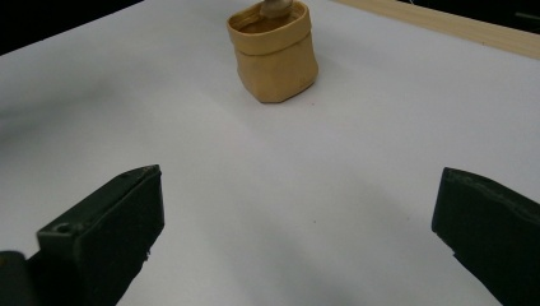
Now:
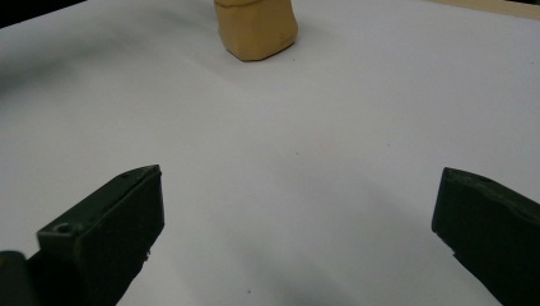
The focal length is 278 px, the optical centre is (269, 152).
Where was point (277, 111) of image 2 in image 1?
[295, 167]
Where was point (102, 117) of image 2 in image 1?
[124, 160]
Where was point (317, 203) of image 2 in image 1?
[334, 281]
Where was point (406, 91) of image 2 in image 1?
[428, 152]
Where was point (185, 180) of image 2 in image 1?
[205, 242]
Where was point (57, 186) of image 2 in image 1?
hidden
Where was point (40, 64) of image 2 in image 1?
[64, 91]
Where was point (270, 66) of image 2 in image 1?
[289, 111]
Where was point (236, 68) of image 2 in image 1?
[255, 110]
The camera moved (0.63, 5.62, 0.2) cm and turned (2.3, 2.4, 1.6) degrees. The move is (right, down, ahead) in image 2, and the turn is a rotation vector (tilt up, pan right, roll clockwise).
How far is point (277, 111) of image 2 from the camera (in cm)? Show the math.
Match in image 1: (295, 167)
Lens distortion: small
Without the rotation = (295, 167) rotated by (-2.3, -2.4, -1.6) degrees = (284, 178)
Disparity in y = 178 − 111 = 67 px
Pixels from centre = 178 − 152 = 26 px
Depth = (focal length × move down − pixels from centre × move ahead) / disparity = (278 × 5.62 − 26 × 0.2) / 67 = (1562.36 − 5.2) / 67 = 1557.16 / 67 = 23.2 cm
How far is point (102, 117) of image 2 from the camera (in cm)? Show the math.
Match in image 1: (124, 160)
Lens distortion: small
Without the rotation = (124, 160) rotated by (-2.3, -2.4, -1.6) degrees = (109, 176)
Disparity in y = 176 − 117 = 59 px
Pixels from centre = 176 − 152 = 24 px
Depth = (focal length × move down − pixels from centre × move ahead) / disparity = (278 × 5.62 − 24 × 0.2) / 59 = (1562.36 − 4.8) / 59 = 1557.56 / 59 = 26.4 cm
